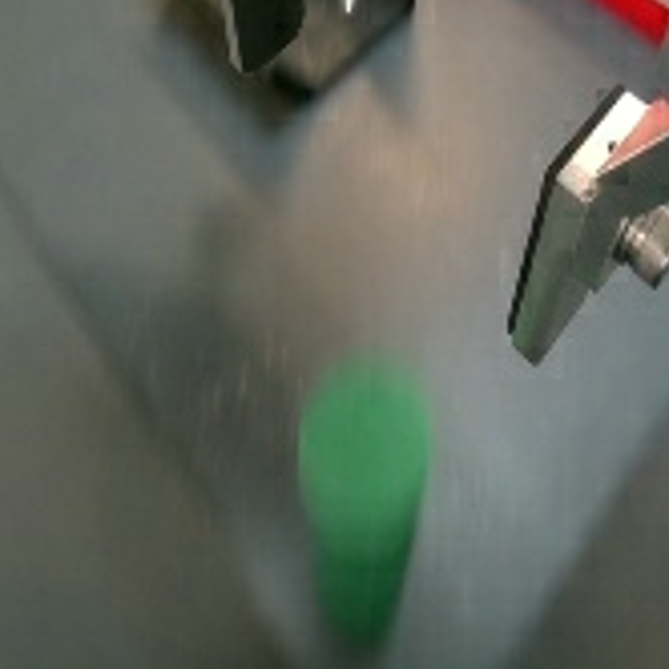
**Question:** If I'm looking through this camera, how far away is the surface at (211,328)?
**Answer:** Close to 282 mm.

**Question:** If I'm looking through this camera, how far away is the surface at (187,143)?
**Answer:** Close to 323 mm.

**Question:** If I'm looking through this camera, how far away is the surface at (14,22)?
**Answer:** Close to 362 mm.

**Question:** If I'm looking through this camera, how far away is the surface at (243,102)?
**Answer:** Close to 333 mm.

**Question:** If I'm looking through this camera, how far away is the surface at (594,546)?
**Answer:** Close to 229 mm.

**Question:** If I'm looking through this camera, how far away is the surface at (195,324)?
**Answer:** Close to 283 mm.

